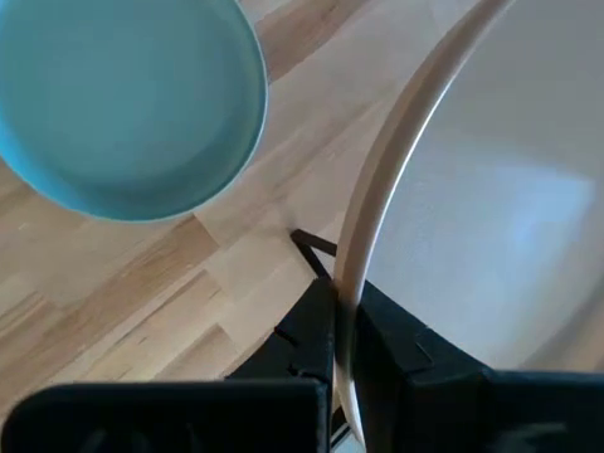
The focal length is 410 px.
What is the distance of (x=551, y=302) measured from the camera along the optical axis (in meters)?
0.173

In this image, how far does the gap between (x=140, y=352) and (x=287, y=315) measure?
29.4 centimetres

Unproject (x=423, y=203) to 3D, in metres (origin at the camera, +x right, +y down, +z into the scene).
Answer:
(0.036, -0.007, 0.119)

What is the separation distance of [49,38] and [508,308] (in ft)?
0.993

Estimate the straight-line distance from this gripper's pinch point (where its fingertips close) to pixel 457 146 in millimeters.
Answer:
55

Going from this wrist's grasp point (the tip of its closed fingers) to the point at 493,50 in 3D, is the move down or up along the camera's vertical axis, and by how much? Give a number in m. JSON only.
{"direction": "up", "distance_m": 0.067}

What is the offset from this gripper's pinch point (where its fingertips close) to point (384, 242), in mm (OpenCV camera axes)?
(13, -14, 7)

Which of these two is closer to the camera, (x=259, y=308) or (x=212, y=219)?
(x=212, y=219)

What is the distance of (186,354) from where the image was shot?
35.1cm

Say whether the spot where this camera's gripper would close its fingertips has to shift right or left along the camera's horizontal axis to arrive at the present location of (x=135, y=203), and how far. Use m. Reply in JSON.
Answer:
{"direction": "left", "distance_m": 0.132}

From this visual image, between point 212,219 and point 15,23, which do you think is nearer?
point 15,23

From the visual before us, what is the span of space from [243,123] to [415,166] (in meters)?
0.232

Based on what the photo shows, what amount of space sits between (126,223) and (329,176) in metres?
0.179

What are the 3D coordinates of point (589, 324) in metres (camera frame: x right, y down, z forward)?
(0.131, 0.045, 0.185)

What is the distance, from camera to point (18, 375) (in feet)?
0.959

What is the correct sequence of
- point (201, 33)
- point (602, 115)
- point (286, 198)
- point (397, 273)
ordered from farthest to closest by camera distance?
point (286, 198), point (201, 33), point (602, 115), point (397, 273)

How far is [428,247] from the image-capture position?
127 mm

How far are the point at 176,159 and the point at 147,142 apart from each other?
0.077 ft

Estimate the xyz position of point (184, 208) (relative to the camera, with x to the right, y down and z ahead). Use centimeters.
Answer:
(-8.8, -1.4, 30.7)

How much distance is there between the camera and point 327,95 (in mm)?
361

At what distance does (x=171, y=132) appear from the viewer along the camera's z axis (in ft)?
1.001

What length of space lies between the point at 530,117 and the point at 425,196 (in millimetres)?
46

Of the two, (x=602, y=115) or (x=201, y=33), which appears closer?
(x=602, y=115)

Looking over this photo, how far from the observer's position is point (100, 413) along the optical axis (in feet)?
0.113

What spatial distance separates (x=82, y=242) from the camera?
0.294 metres

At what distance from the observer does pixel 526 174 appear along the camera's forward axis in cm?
14.0

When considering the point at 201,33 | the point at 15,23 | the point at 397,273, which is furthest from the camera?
the point at 201,33
